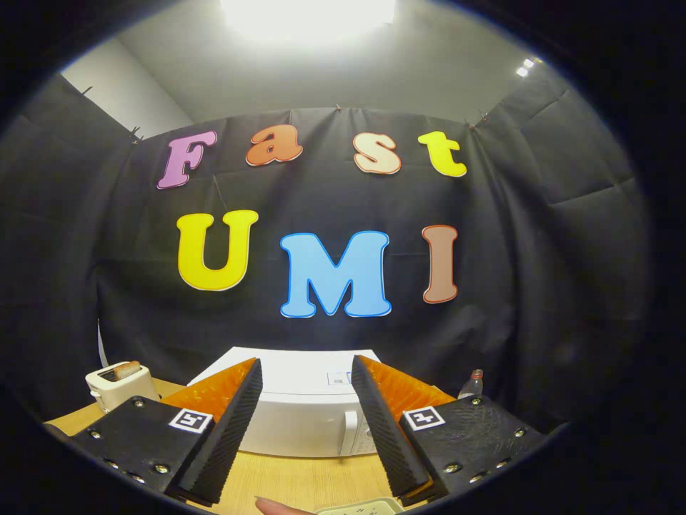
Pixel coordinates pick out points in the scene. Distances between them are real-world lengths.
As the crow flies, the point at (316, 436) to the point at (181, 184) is forty inches.
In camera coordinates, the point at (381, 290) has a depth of twenty-eight inches.
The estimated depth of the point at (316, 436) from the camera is thirteen inches.
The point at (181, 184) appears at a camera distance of twenty-eight inches.
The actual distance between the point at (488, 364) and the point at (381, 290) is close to twenty-three inches.
